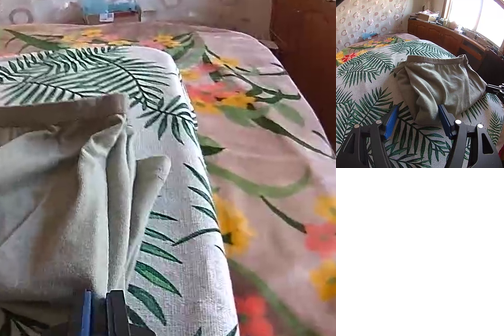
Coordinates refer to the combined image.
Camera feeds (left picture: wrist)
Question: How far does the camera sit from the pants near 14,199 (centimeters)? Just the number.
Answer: 16.5

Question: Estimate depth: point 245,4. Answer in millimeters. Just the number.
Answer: 1800

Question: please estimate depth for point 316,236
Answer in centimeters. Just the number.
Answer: 50.8

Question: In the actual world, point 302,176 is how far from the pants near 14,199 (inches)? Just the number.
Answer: 22.5

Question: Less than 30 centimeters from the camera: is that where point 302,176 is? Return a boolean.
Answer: false

